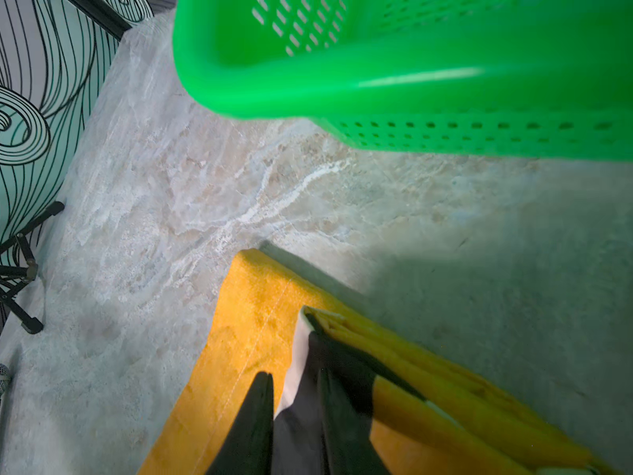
I need to move sideways to line up with the pillowcase at pixel 252,329, and the move is 2.1 cm left.
Counting only the direction the gripper points, the basket at pixel 396,82 is ahead of the jaw tips by 0.6 cm.
Lining my fingers up with the basket at pixel 396,82 takes a sideways move of 2.5 cm right.
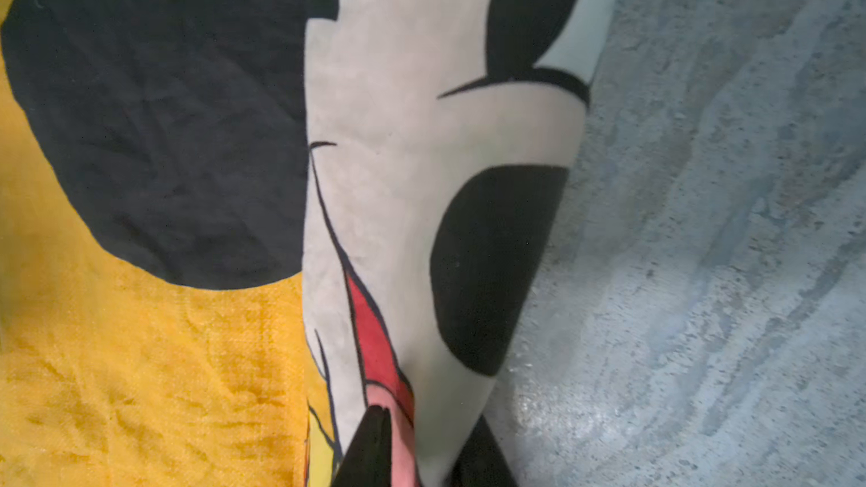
I need to move sideways to line up with the large black round ear at pixel 153,108, and the move is 10.7 cm left.
Counting only the direction the gripper points, the large black round ear at pixel 153,108 is ahead of the jaw tips by 9.6 cm.
